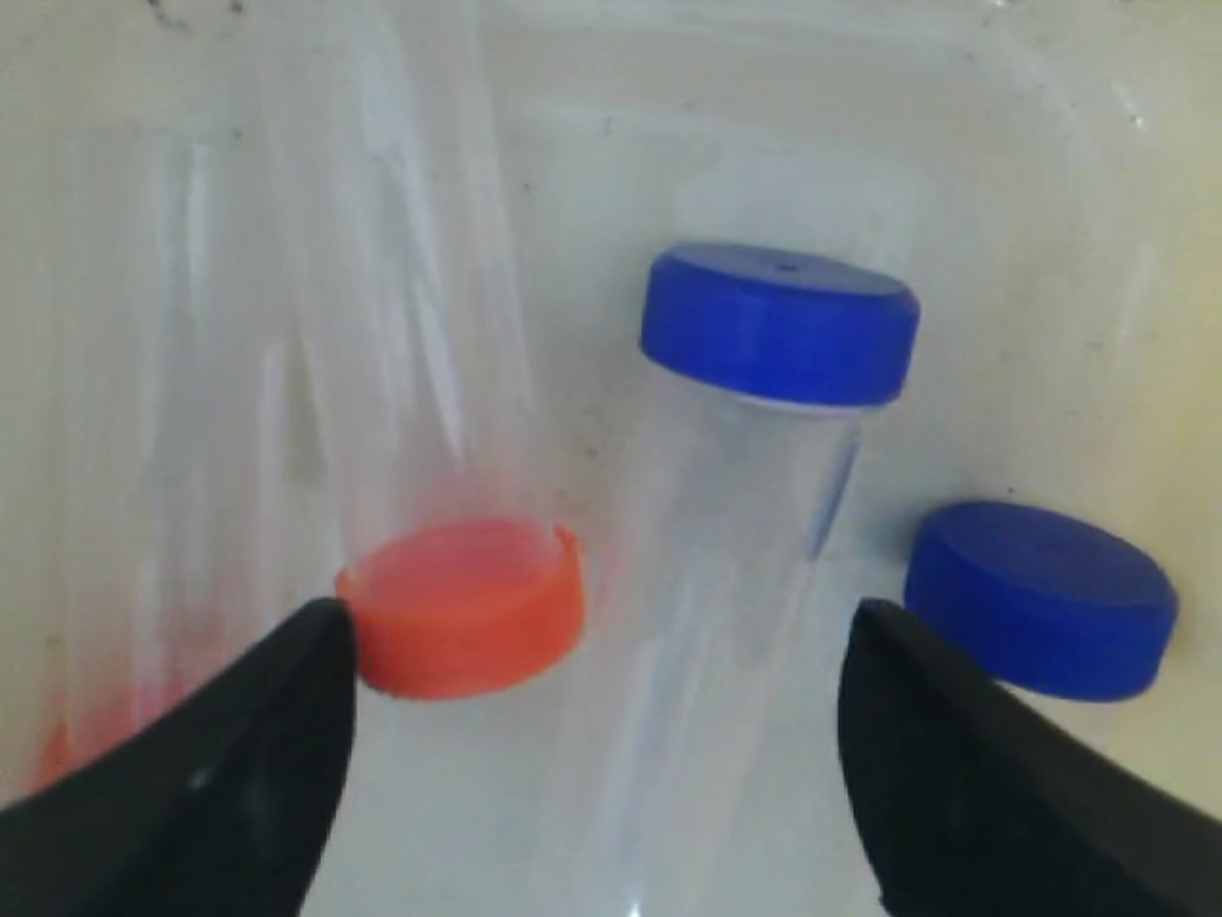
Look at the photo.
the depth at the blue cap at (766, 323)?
11.8 centimeters.

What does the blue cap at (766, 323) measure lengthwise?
3.6 centimeters.

